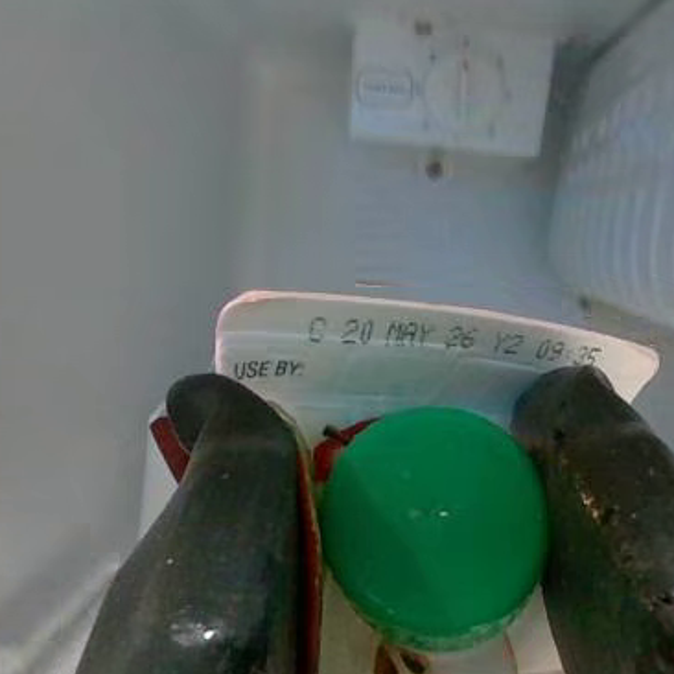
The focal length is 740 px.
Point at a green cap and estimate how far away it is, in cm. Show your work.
Location: (435, 527)
Edges: (434, 407), (434, 649)
Apparent span = 649 - 407 = 242 px
Real span ~ 2.7 cm
Depth = focal length * real span / apparent span = 740 * 2.7 / 242 = 8.3 cm
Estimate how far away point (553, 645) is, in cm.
9.3
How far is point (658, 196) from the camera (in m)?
0.190
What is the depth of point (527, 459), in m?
0.088
